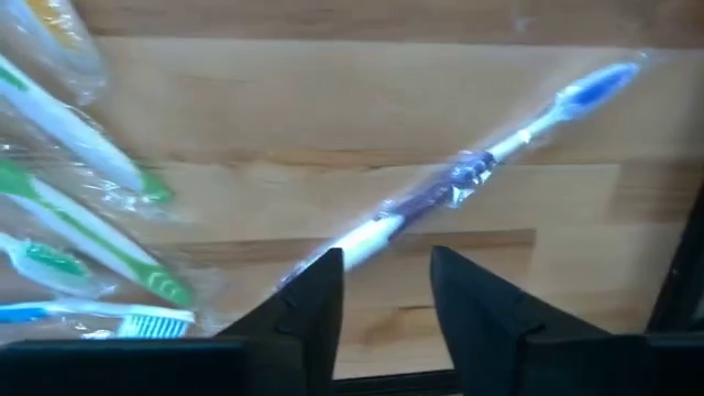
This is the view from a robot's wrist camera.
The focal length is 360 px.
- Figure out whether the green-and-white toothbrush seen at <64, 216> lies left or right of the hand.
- Left
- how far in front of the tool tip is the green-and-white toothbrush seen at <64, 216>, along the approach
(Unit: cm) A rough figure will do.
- 4 centimetres
